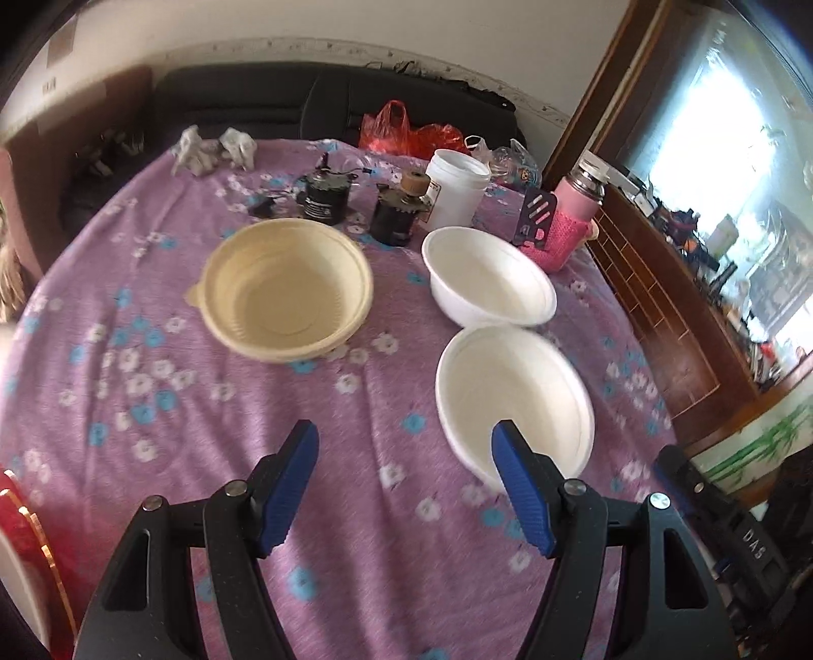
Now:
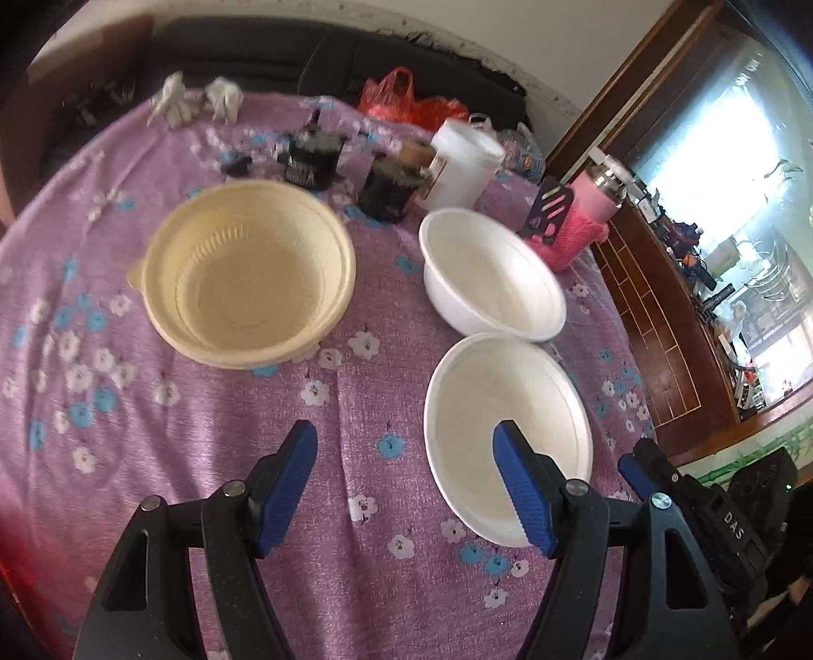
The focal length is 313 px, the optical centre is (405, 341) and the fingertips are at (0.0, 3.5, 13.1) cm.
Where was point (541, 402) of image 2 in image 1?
[544, 382]
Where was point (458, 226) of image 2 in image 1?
[456, 240]
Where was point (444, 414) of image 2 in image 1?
[455, 395]
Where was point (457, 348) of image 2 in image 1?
[458, 337]
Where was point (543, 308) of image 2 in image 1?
[536, 299]
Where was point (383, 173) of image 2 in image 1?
[388, 203]
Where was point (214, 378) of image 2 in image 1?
[264, 376]
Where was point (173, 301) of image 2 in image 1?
[226, 316]
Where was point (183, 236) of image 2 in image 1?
[228, 266]
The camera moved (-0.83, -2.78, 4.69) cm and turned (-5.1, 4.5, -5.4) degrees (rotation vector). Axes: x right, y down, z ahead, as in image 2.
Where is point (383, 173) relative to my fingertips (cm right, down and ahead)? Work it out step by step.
In image 1: (388, 203)
Lens distortion: too large to triangulate
Depth by eye ≈ 27.4 cm
Right of the camera ≈ -2.1 cm
Down from the camera ≈ -16.5 cm
From the fingertips = (right, down, depth) − fingertips = (-2.1, -16.5, 27.4) − (0.0, 3.5, 13.1) = (-2.1, -20.0, 14.3) cm
Between the fingers? no
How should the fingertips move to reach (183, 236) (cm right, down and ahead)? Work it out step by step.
In image 1: (228, 266)
Lens distortion: too large to triangulate
Depth by eye ≈ 17.0 cm
Right of the camera ≈ -15.7 cm
Down from the camera ≈ -7.5 cm
From the fingertips = (right, down, depth) − fingertips = (-15.7, -7.5, 17.0) − (0.0, 3.5, 13.1) = (-15.7, -11.0, 3.9) cm
Between the fingers? no
